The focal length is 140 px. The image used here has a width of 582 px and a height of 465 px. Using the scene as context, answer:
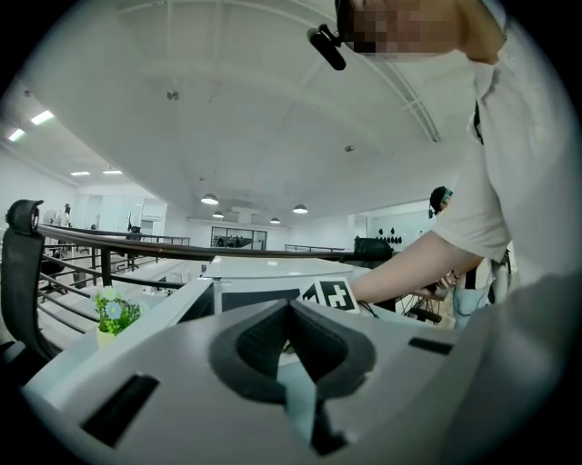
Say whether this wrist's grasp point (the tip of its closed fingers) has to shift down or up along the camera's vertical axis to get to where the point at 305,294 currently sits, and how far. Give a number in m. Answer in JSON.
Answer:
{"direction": "down", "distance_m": 0.055}

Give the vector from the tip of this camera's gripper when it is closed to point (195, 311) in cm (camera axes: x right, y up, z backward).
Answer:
(-11.2, -3.3, -1.0)

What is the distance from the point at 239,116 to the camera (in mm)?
2219

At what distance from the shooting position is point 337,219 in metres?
5.15

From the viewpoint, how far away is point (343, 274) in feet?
1.11

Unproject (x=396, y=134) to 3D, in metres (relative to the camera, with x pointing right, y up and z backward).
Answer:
(2.412, 2.240, -2.268)

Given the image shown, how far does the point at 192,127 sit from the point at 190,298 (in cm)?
376.0

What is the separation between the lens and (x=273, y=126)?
8.418ft

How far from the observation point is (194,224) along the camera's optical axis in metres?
5.85

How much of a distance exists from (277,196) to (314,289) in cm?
609.3

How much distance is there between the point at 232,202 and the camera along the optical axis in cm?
611.9

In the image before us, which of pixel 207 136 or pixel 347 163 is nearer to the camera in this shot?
pixel 207 136

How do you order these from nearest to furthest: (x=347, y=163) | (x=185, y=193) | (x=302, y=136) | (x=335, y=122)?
(x=335, y=122)
(x=302, y=136)
(x=347, y=163)
(x=185, y=193)

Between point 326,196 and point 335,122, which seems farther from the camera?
point 326,196

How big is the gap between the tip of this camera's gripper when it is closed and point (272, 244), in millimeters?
7088

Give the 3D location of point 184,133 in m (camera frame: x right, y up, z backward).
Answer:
(-2.446, 2.301, -2.263)

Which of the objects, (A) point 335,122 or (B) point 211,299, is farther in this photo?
(A) point 335,122

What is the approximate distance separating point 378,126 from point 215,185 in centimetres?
549.1

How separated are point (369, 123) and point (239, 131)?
2.84 meters

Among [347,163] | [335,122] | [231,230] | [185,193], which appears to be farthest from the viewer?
[231,230]

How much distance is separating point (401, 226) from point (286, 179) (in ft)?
14.65

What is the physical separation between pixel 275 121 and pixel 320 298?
3.34 meters

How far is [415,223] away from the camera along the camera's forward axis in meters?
3.69

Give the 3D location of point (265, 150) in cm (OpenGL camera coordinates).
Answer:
(-65.0, 220.1, -330.8)

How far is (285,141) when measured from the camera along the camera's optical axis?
3010 mm

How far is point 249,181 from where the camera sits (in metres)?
4.74

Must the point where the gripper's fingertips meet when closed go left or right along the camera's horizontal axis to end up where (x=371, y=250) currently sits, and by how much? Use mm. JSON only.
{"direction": "right", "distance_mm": 598}
